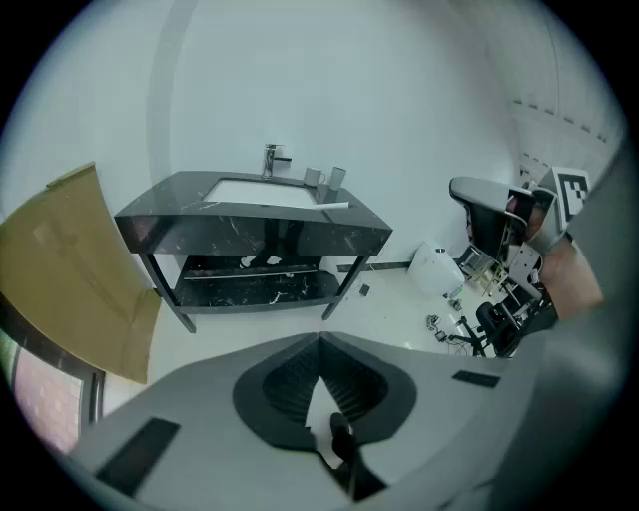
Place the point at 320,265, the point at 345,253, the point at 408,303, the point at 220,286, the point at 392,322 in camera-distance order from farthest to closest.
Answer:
the point at 408,303 → the point at 392,322 → the point at 320,265 → the point at 220,286 → the point at 345,253

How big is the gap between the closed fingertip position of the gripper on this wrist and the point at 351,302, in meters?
1.254

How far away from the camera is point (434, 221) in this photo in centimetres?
162.0

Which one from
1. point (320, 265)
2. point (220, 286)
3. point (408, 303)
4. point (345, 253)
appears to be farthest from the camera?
point (408, 303)

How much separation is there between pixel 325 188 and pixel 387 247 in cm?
113.3

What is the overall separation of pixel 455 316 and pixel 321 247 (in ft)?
6.650

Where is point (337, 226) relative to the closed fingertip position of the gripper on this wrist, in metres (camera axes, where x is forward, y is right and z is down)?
(0.410, 0.054, -0.155)

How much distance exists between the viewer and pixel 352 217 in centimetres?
59.5

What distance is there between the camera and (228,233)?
42.7 cm

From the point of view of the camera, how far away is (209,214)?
37.7 centimetres

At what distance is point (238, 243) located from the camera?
457 mm

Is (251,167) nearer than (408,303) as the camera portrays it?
Yes

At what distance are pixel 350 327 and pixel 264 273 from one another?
0.771 m

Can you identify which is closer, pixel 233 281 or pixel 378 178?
pixel 233 281

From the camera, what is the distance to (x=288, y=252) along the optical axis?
53.4cm

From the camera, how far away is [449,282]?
137.5 centimetres

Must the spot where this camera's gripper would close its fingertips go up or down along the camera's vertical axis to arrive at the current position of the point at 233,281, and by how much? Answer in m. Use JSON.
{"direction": "down", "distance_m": 0.103}

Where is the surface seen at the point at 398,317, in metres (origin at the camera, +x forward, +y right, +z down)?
(1.262, 0.736, 0.592)

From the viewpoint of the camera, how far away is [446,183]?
125.9 centimetres

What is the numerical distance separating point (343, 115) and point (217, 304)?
4.229 ft

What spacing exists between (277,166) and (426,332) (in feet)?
6.149

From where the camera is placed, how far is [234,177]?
0.691 m

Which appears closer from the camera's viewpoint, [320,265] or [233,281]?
[233,281]

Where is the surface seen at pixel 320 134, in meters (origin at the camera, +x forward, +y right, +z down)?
(0.756, 0.004, -0.719)

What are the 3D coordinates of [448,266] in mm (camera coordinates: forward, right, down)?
(1367, 1416, 133)

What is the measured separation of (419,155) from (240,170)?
1.357m

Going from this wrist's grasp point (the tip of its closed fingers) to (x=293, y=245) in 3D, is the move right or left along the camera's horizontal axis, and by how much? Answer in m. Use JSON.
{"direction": "left", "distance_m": 0.104}
